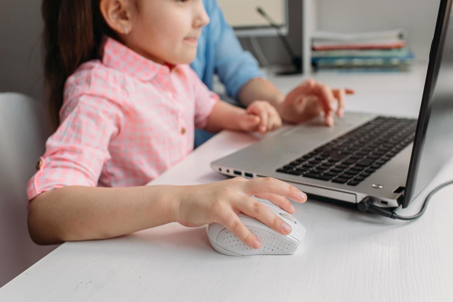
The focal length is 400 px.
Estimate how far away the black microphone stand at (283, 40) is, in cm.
164.9
